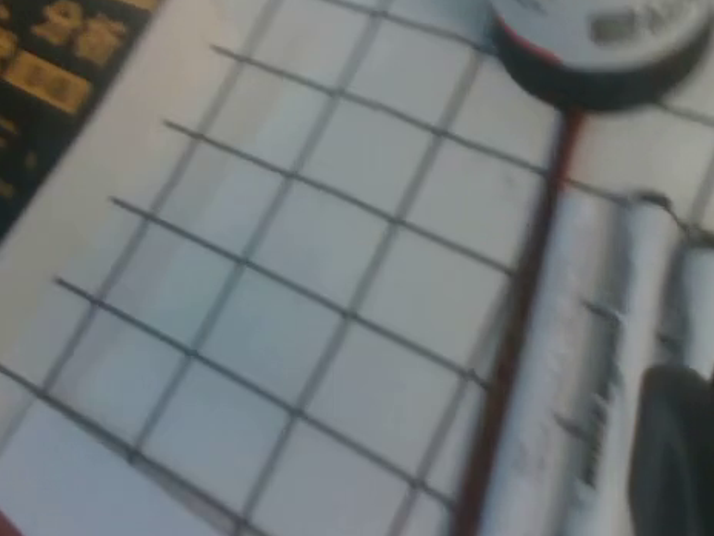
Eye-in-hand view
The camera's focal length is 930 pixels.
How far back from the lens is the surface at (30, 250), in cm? 37.0
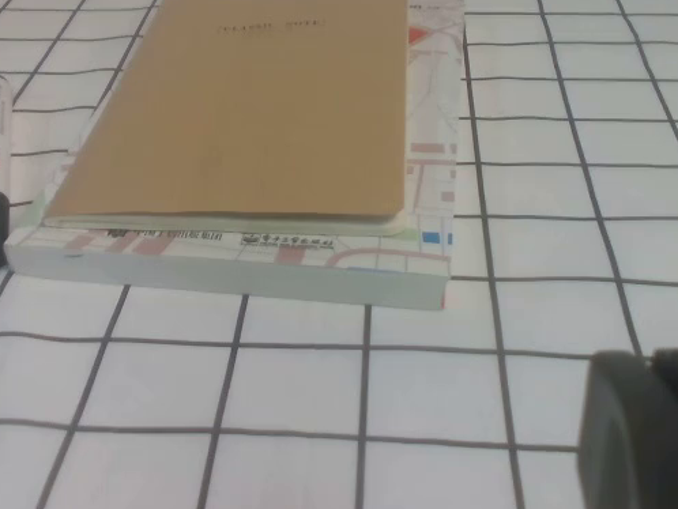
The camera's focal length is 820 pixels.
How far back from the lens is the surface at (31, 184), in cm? 37.5
